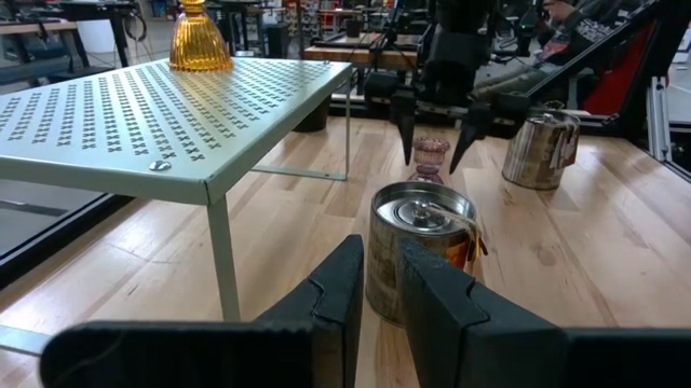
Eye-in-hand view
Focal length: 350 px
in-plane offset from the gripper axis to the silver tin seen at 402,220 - right: 1 inch, down: 2 inches
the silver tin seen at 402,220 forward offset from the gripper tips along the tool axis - 5 inches
